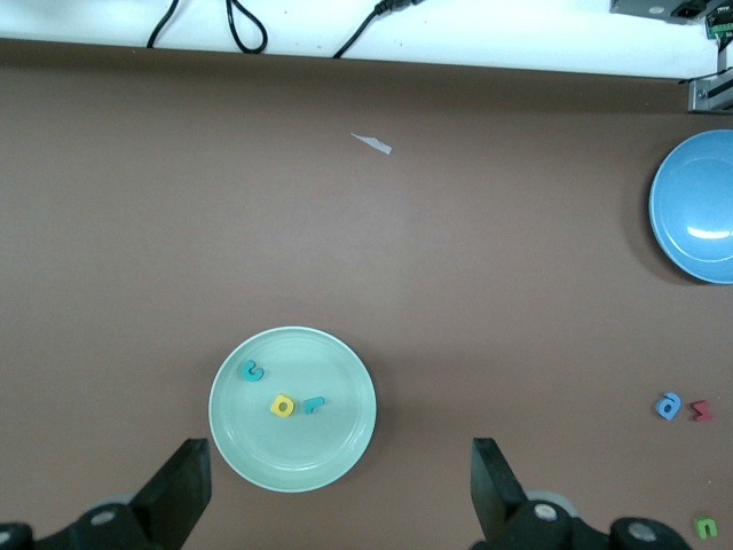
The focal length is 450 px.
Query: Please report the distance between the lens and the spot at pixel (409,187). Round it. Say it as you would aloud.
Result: Twenty-two inches.
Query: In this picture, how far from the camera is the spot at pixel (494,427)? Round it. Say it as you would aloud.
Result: Twenty-two inches.
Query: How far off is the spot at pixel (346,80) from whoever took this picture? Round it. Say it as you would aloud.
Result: Twenty-two inches.
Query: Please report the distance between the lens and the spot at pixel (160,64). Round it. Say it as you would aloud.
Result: Twenty-two inches.
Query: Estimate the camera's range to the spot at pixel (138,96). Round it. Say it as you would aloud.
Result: Twenty-two inches.
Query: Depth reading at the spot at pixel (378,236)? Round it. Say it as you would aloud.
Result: Twenty-two inches.
